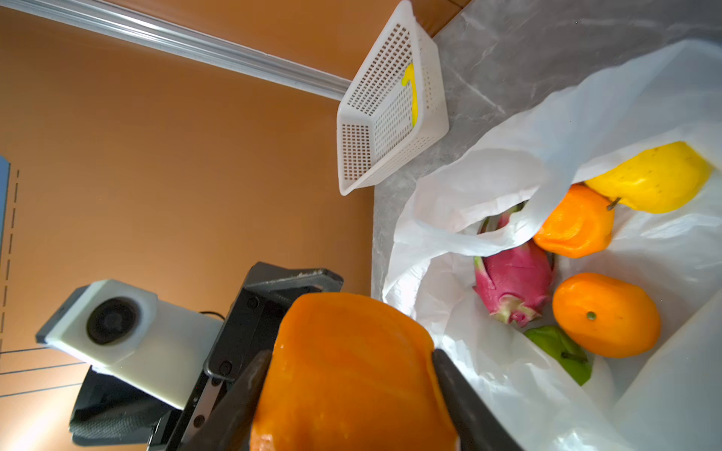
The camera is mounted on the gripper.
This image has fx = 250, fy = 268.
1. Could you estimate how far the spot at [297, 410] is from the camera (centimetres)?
6.8
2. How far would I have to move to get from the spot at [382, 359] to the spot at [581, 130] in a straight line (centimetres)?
13.2
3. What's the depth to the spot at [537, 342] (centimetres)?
27.4
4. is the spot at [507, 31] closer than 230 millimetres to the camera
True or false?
False.
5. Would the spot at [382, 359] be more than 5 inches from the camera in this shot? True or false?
False.
